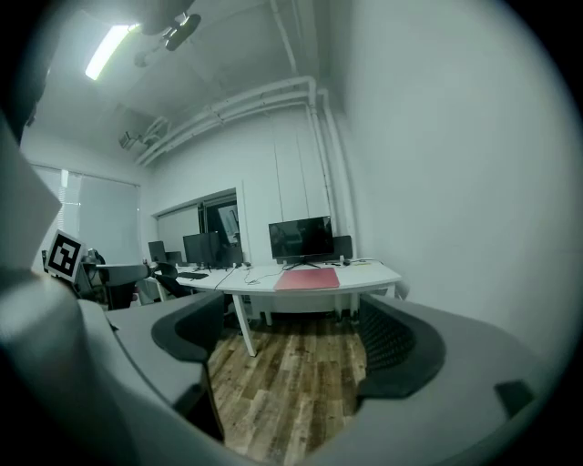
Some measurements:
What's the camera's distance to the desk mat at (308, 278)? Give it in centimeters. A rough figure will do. 100 cm
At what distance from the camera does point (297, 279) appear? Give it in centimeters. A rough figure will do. 101 cm
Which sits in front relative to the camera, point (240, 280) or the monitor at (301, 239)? Point (240, 280)
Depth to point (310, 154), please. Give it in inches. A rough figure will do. 61 in
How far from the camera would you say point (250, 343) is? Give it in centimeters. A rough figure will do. 102 cm
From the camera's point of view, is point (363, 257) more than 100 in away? No
